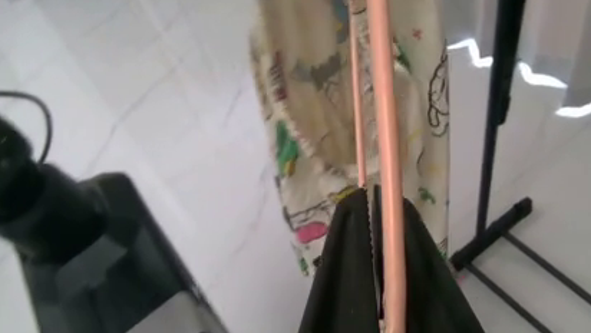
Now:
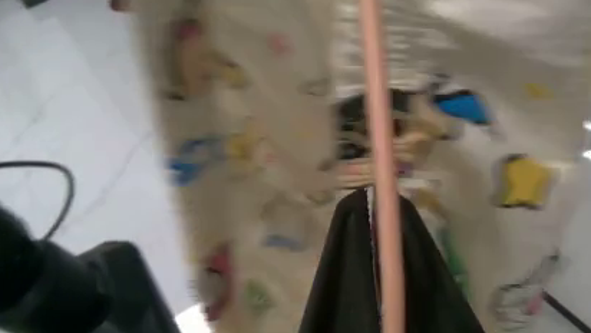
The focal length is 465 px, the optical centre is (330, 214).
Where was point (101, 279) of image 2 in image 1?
[98, 202]
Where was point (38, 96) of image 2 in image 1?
[16, 76]
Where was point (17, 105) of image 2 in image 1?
out of view
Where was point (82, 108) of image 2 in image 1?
[63, 86]
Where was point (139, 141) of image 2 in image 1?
[122, 115]
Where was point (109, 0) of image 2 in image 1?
out of view
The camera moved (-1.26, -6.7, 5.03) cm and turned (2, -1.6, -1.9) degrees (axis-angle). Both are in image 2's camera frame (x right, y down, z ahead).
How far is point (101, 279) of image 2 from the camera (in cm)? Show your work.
In image 1: (98, 202)
Lens distortion: small
With the camera's turn undone = (98, 202) rotated by (-2, 1.6, 1.9) degrees = (114, 211)
Shift in y = 211 - 279 = -68 px
Pixels from centre = 211 - 214 = -3 px
Depth = (focal length * move down - pixels from centre * move ahead) / shift = (465 * (-6.7) - (-3) * 5.03) / (-68) = (-3115.5 - (-15.09)) / (-68) = -3100.41 / (-68) = 45.6 cm
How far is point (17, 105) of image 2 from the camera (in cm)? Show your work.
In image 1: out of view, so can't triangulate
Depth by eye ≈ 223.1 cm
